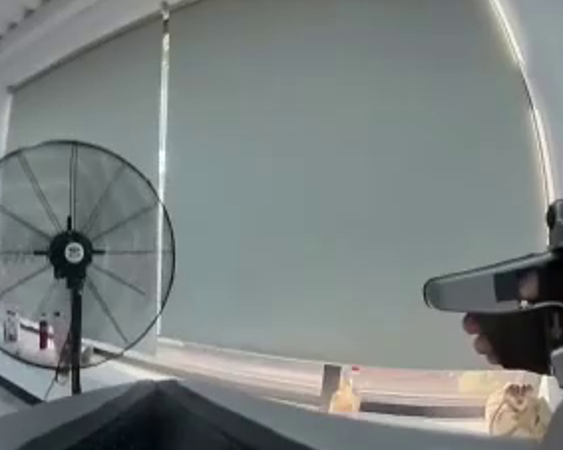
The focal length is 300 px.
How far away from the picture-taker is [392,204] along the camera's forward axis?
1.29 metres

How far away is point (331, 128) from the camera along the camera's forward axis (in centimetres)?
135.3

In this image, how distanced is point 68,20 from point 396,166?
7.313 feet

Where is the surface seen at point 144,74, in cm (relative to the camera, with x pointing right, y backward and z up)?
(-74.6, -155.8, 92.0)

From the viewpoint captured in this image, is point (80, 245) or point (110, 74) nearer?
point (80, 245)

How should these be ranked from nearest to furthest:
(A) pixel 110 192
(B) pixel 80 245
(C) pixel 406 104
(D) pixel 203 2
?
(B) pixel 80 245 < (A) pixel 110 192 < (C) pixel 406 104 < (D) pixel 203 2

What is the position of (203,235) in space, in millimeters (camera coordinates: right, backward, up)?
(-357, -1401, -52)

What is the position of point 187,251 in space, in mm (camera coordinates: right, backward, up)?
(-439, -1407, -131)

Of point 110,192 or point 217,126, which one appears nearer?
point 110,192

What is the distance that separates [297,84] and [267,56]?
0.22m

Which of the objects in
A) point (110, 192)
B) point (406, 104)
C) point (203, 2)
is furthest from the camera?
point (203, 2)

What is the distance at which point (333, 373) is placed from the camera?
128.0 cm

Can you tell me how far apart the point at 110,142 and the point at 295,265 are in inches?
49.90

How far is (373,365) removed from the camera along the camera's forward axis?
1237 millimetres

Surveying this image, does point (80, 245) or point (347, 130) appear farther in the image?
point (347, 130)

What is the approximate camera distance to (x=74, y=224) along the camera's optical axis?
819mm

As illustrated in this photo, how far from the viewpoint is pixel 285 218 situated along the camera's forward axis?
1.35 metres

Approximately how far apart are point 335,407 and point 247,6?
1.93 meters

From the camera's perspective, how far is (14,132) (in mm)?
1764

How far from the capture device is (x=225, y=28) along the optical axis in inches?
58.55

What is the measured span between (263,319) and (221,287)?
0.24m

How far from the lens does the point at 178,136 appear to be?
1.48 metres

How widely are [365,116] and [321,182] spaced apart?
34.0 cm
